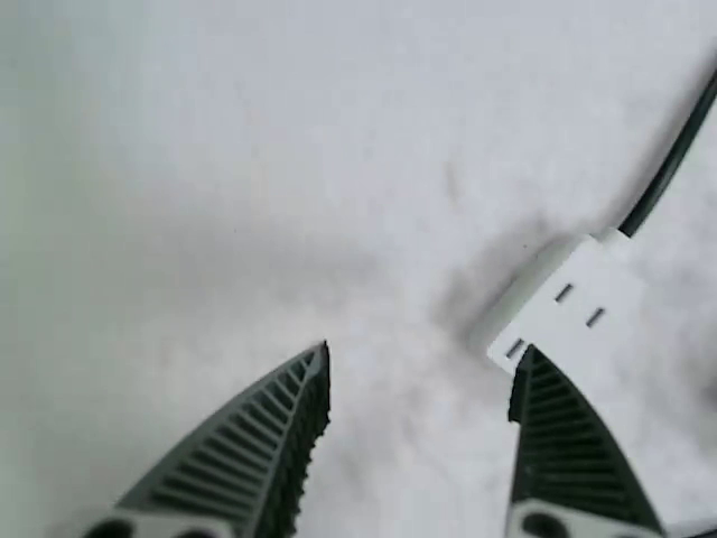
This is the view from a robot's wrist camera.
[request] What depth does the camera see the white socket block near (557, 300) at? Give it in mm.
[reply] 153 millimetres
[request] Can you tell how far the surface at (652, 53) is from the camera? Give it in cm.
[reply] 13.8 centimetres
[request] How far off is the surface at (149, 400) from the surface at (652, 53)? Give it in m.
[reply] 0.185 metres
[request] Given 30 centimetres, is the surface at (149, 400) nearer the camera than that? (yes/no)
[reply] yes
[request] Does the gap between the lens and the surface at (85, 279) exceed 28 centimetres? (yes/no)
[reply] no
